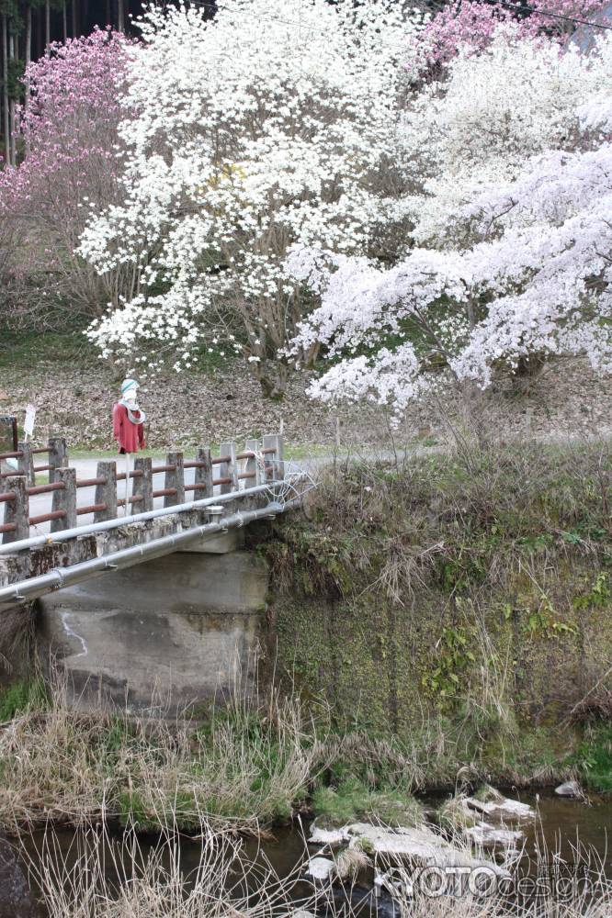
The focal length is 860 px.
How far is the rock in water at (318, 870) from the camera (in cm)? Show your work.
Endpoints: (307, 864), (332, 872)
Actual span ≈ 26.1 cm
Span in pixels = √((332 − 307)² + (872 − 864)²) = 26 px
Depth = focal length × actual span ÷ span in pixels = 860 × 26.1 ÷ 26 = 863.3 cm
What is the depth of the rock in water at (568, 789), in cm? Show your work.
Endpoints: (554, 789), (582, 791)
Actual span ≈ 33.4 cm
Span in pixels = √((582 − 554)² + (791 − 789)²) = 28 px
Depth = focal length × actual span ÷ span in pixels = 860 × 33.4 ÷ 28 = 1025.9 cm
